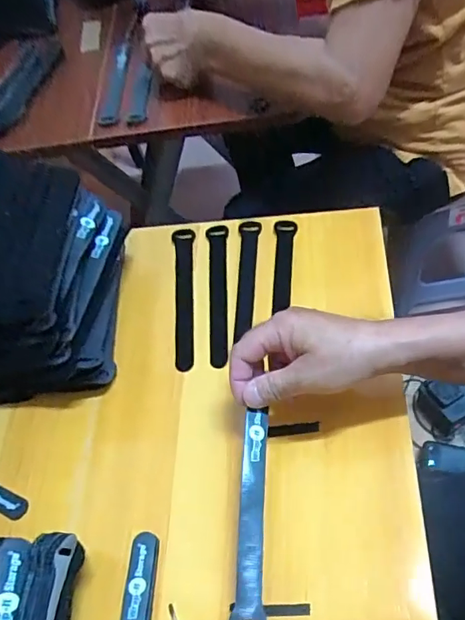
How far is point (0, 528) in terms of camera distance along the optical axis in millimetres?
427

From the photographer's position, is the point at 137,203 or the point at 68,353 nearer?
the point at 68,353

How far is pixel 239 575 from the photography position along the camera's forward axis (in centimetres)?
34.4

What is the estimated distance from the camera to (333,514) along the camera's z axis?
14.42 inches

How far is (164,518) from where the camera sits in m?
0.403

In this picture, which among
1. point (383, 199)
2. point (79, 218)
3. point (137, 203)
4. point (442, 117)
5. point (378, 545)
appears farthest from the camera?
point (137, 203)

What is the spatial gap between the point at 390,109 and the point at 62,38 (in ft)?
1.580

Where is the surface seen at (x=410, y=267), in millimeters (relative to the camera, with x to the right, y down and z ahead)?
(358, -80, 940)

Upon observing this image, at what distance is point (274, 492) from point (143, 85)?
0.569 m

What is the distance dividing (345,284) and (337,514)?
0.390 m

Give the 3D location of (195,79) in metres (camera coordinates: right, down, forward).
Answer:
(-0.031, -0.271, 0.713)

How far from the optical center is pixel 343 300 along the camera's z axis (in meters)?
0.708

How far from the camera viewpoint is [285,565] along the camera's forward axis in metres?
0.344

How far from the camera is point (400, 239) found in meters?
0.887

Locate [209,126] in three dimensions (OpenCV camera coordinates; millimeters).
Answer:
(-16, -218, 707)

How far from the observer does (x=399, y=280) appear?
958 millimetres

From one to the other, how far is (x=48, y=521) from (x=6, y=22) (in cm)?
77.5

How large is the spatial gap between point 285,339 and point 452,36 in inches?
20.05

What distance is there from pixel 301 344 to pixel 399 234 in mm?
599

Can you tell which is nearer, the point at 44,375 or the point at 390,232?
the point at 44,375

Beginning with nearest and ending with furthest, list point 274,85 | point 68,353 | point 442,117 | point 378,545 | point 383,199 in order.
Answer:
1. point 378,545
2. point 68,353
3. point 274,85
4. point 442,117
5. point 383,199

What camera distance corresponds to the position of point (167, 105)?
2.405ft

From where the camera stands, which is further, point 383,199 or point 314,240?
point 383,199
